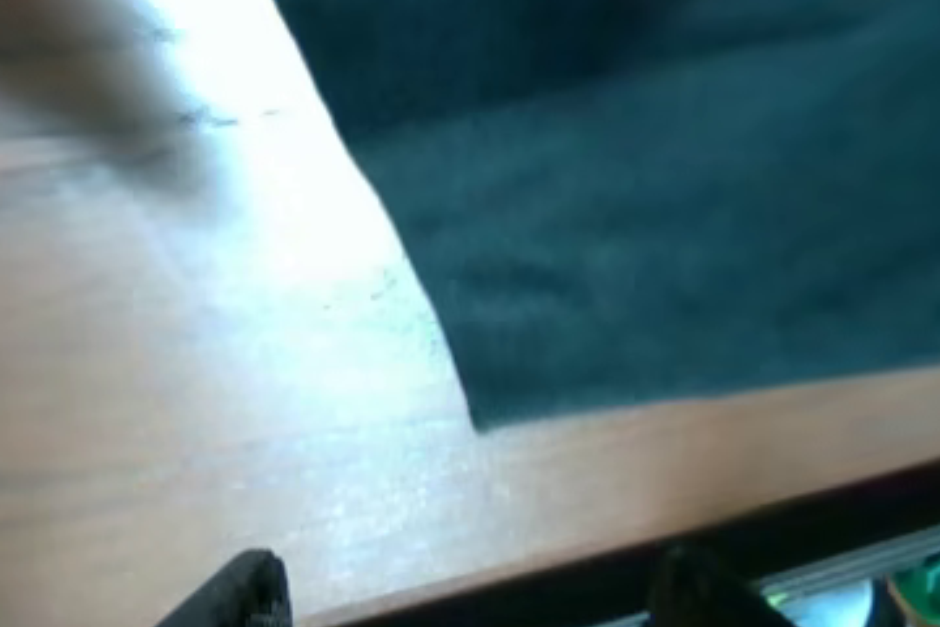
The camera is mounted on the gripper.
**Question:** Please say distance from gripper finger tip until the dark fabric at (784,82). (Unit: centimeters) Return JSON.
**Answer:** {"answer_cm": 7.5}

